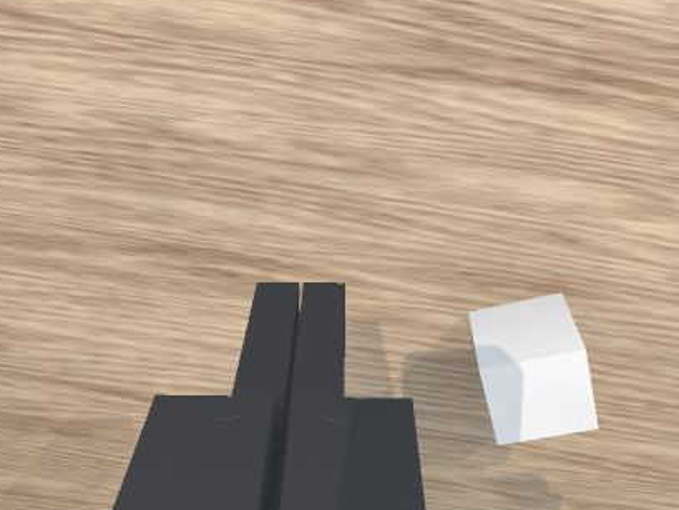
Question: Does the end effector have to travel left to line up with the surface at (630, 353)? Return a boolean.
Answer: False

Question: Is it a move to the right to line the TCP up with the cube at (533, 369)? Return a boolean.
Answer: True

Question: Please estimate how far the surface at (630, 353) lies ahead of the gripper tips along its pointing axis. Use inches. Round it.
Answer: Around 3 in to go.

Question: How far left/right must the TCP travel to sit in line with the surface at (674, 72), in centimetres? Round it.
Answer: Roughly 10 cm to the right for the surface at (674, 72).

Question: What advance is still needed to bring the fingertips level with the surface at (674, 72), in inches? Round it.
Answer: Around 3 in forward.

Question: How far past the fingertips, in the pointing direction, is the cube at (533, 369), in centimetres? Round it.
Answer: Still 4 cm.

